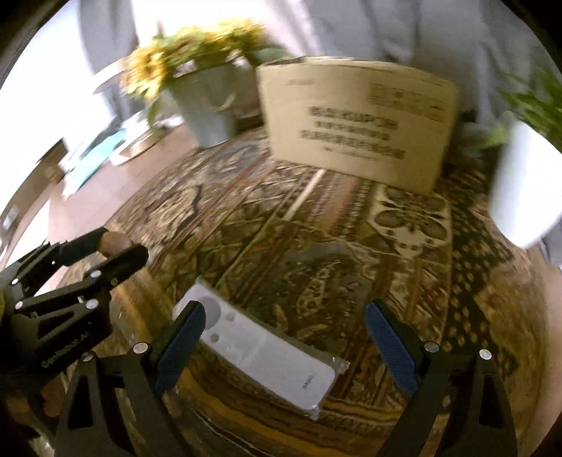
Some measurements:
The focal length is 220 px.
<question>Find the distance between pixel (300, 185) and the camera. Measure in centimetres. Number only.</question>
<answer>26.9</answer>
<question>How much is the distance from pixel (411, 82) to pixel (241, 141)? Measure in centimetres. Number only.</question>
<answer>32.1</answer>
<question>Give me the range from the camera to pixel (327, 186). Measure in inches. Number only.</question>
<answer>10.4</answer>
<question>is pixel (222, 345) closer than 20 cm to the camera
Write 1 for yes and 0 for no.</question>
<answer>1</answer>
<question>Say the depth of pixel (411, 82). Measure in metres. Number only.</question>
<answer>0.138</answer>
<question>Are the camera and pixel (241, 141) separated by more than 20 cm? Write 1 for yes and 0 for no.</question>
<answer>1</answer>
